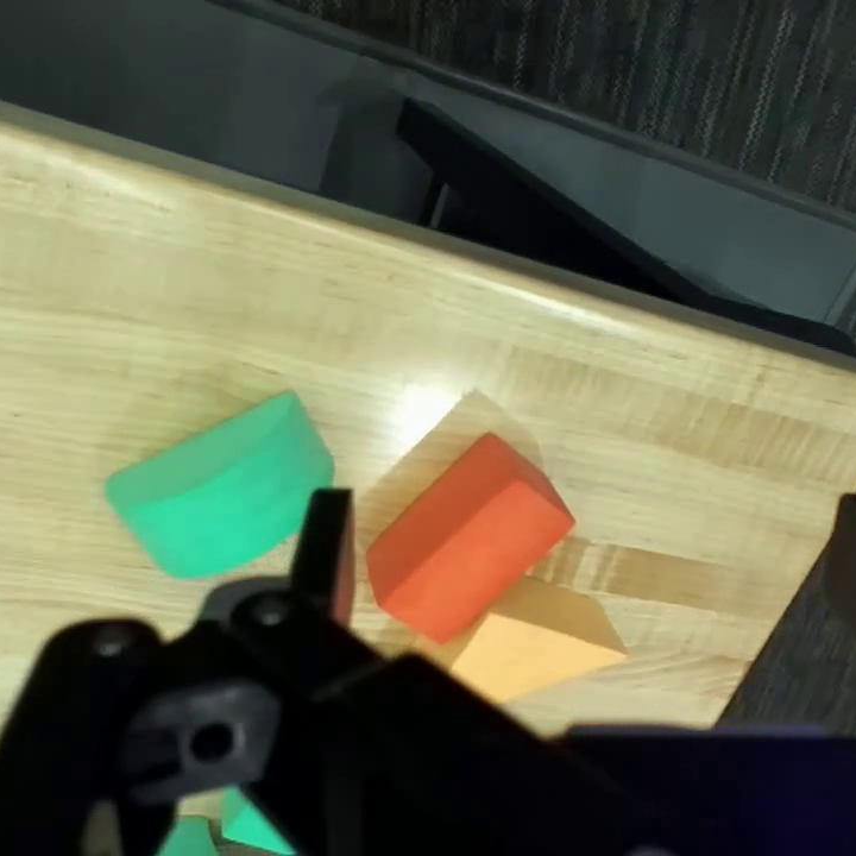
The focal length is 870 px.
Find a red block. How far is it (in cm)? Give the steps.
Pixel: (471, 537)
Opposite edges: (417, 494), (508, 588)
Size in the image = sqrt((508 - 417)**2 + (588 - 494)**2) = 131 px
Real size ~ 5.4 cm
Distance = focal length * real size / size in the image = 870 * 5.4 / 131 = 35.9 cm
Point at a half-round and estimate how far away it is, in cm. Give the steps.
Pixel: (220, 488)
Opposite edges: (137, 540), (326, 448)
Size in the image = sqrt((326 - 137)**2 + (540 - 448)**2) = 210 px
Real size ~ 7.6 cm
Distance = focal length * real size / size in the image = 870 * 7.6 / 210 = 31.5 cm
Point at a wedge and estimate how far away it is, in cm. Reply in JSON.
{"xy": [534, 648], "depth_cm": 36.1}
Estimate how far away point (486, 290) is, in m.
0.33
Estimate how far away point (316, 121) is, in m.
1.23
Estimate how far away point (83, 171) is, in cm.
28.4
